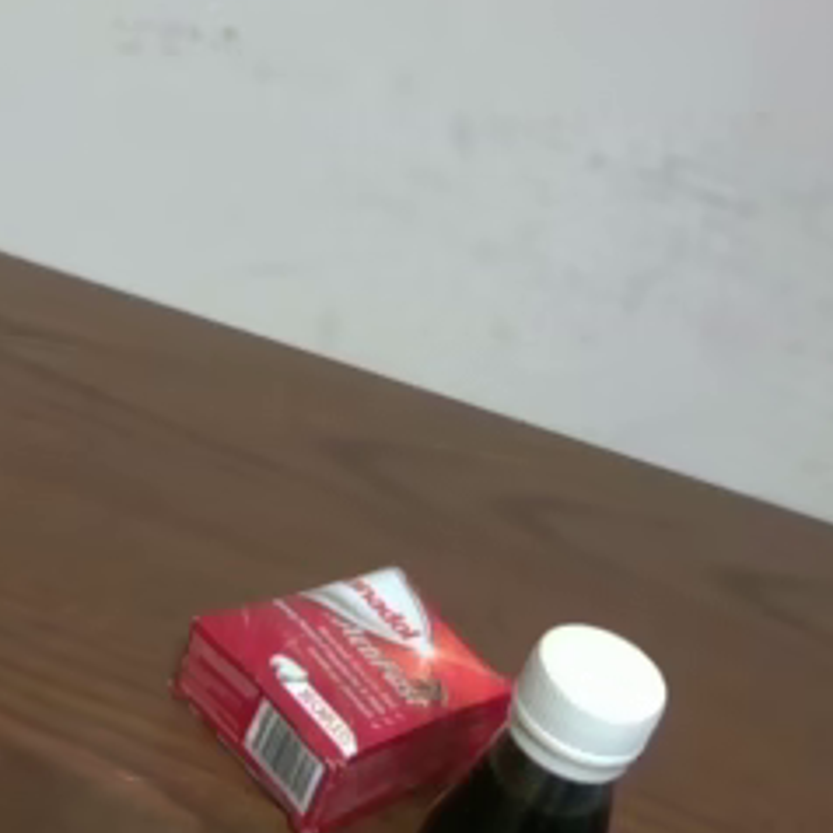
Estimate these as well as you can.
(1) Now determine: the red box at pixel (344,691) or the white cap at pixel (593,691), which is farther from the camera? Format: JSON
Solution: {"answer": "red box"}
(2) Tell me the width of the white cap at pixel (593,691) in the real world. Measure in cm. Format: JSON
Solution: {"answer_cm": 3.0}
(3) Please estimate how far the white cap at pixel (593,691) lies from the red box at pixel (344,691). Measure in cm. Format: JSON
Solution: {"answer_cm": 10.5}
